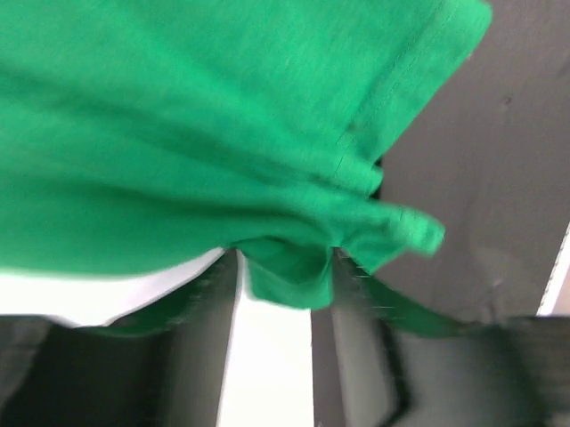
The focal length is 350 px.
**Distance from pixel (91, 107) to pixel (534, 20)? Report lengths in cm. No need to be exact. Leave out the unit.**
19

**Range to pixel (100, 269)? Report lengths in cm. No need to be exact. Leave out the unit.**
16

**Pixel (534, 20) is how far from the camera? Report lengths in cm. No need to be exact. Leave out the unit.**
15

